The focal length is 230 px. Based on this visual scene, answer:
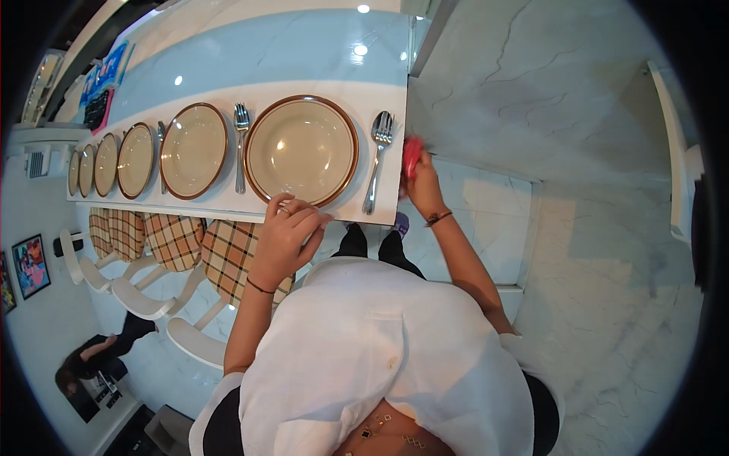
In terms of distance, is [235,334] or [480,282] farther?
[480,282]

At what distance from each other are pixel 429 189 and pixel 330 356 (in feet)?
1.167

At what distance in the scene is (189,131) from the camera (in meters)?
0.381

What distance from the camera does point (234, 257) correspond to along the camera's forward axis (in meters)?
0.738

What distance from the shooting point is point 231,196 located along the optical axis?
3.260 feet

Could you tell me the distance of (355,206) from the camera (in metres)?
0.428

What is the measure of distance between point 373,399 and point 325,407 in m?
0.041

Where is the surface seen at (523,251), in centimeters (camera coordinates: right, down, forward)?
(126.5, 13.5, 140.6)

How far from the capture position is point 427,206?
1.416ft

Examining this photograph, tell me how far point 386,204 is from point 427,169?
0.110 m

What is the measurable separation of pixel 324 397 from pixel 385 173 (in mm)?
366

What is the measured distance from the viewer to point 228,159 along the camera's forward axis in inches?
16.25

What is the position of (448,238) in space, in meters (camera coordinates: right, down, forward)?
(0.179, 0.010, 0.420)

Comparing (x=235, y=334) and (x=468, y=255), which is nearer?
(x=235, y=334)

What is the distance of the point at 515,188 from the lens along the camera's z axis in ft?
4.316

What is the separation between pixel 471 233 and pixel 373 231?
66.6cm

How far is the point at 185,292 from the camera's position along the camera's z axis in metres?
0.656

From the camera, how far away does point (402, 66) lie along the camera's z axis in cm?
37.0

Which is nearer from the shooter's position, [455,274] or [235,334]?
[235,334]

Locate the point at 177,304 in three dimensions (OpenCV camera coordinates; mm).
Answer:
(-575, 231, 572)

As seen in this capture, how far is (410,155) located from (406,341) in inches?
13.75
